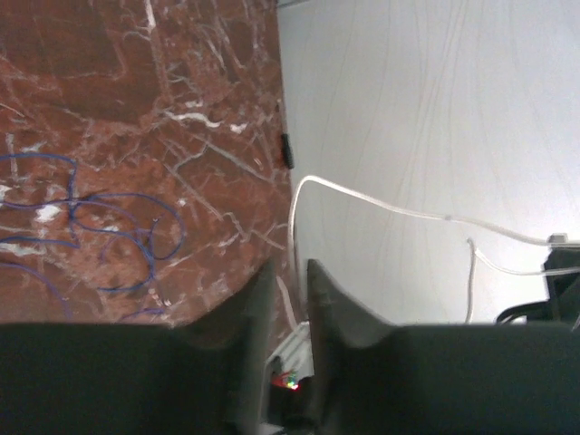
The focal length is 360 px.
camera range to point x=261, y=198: 65 cm
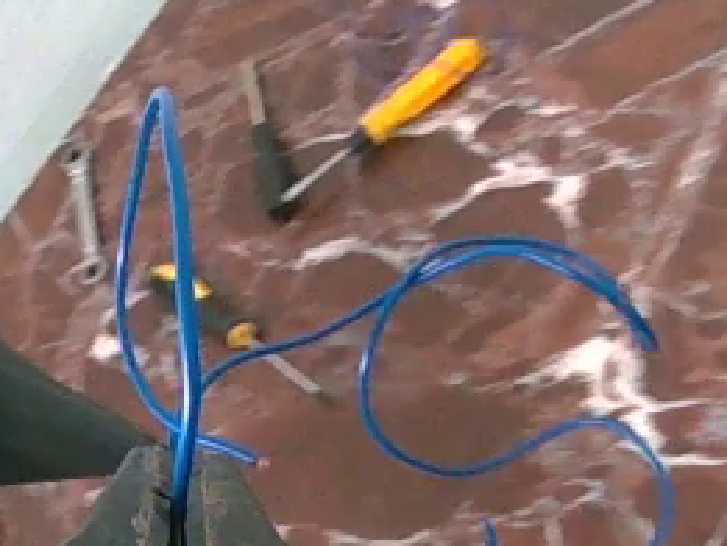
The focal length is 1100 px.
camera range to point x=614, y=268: 51 cm
